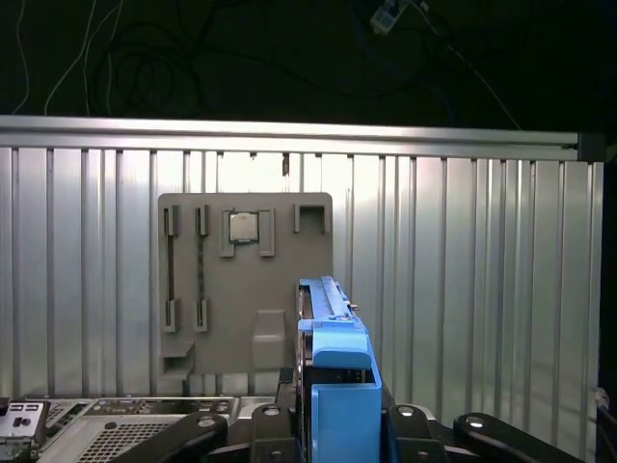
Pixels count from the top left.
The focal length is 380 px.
Determine whether the small chip is wider than 2 cm. -> yes
Which is farther away in this picture, the disk or the grey tray? -> the grey tray
How far does the camera sit from the case? -> 36.3 cm
Need depth of the small chip from the camera. -> 44.6 cm
